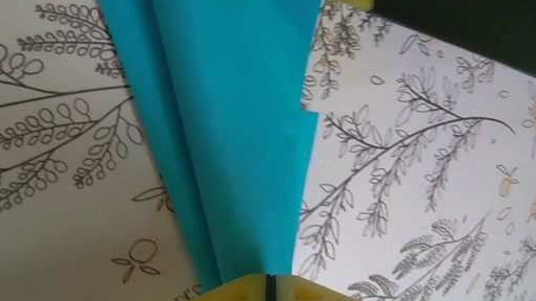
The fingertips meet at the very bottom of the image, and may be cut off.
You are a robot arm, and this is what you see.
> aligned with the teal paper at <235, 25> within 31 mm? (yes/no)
no
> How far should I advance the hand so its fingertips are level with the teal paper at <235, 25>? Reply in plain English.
24 mm in the pointing direction.
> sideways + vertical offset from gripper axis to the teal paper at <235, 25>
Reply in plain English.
Move the gripper 8 mm left and 56 mm up.
